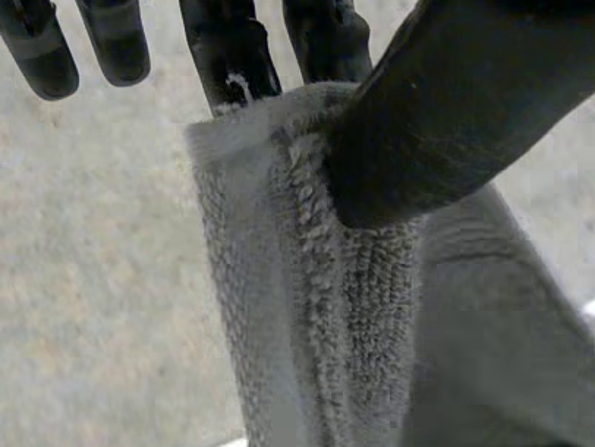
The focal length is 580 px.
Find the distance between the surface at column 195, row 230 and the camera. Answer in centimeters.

It's about 62.2 cm away.

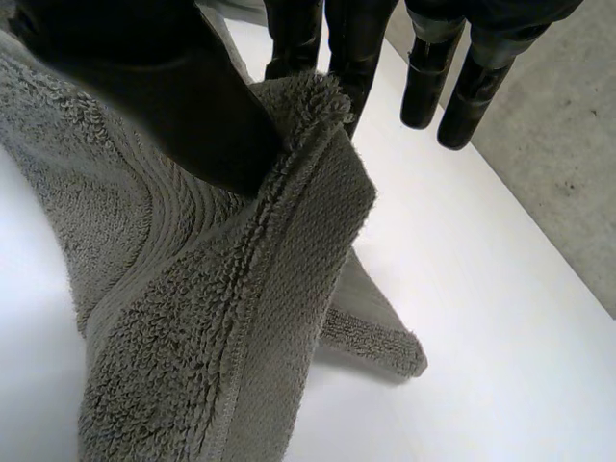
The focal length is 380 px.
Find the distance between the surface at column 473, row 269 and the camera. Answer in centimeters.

It's about 46.4 cm away.

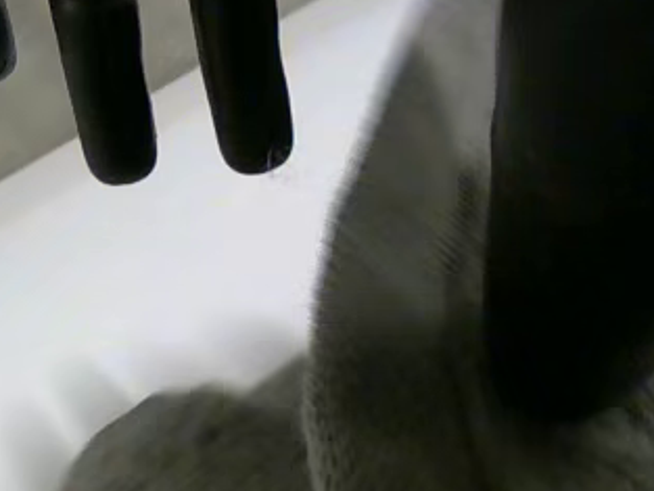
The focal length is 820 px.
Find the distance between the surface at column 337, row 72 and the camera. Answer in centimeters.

It's about 55.4 cm away.

